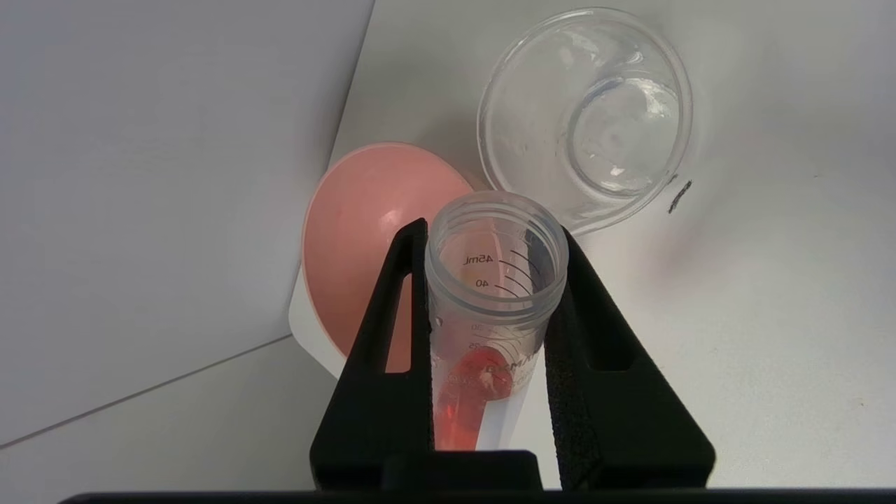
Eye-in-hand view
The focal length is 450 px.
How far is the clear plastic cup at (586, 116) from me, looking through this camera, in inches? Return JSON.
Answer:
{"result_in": 10.4}
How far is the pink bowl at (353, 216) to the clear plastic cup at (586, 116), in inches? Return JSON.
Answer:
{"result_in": 6.5}
